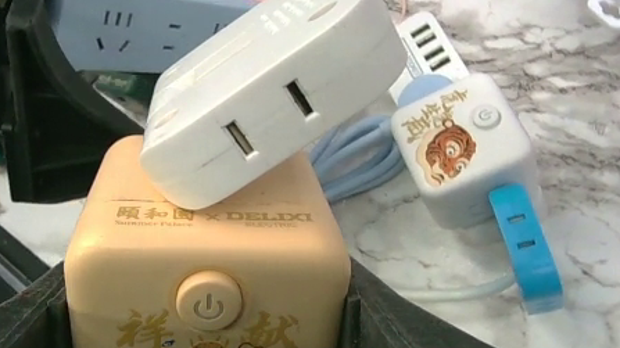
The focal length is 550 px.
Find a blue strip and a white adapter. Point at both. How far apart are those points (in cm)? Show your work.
Blue strip: pixel (531, 259), depth ≈ 23.9 cm
White adapter: pixel (316, 51), depth ≈ 9.1 cm
Gap across the image ≈ 12.9 cm
Depth gap = 23.9 - 9.1 = 14.8 cm
Total distance = √(gap across the image² + depth gap²) = √(12.9² + 14.8²) = 19.6 cm
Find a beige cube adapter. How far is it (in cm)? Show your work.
Location: (205, 312)
Edge pixels: (67, 289), (346, 289)
Size in pixels = 346 - 67 = 279 px
True size ≈ 5.4 cm
Distance from the camera = focal length × true size / size in pixels = 550 × 5.4 / 279 = 10.6 cm
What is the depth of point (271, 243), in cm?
10.4
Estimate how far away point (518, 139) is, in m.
0.256
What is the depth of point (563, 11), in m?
0.353
